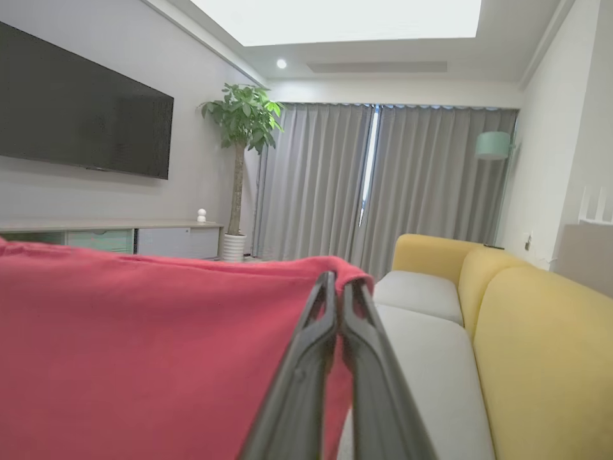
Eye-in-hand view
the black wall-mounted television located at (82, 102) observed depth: 221 centimeters
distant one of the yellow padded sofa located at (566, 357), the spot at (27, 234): the spot at (27, 234)
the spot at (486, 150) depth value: 271 centimeters
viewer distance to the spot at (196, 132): 326 centimeters
